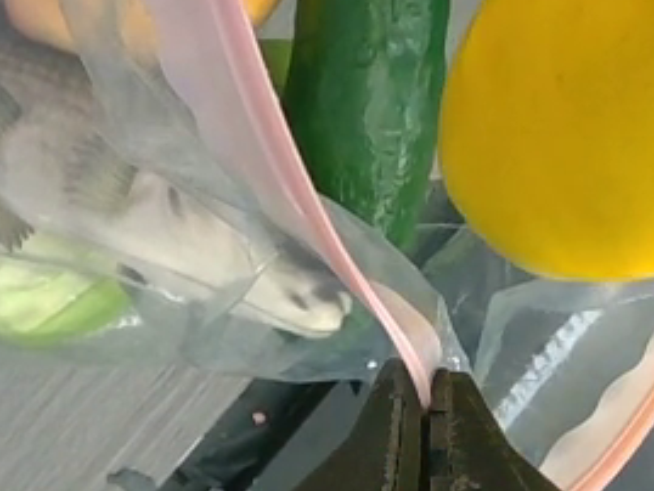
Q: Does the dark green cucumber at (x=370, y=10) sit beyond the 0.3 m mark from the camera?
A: No.
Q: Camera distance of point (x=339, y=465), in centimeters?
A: Around 10 cm.
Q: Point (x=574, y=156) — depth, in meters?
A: Around 0.11 m.
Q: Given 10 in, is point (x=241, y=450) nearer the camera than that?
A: No.
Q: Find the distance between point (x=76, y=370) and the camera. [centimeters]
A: Around 41 cm.
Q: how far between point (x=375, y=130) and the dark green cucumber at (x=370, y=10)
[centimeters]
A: Around 3 cm.
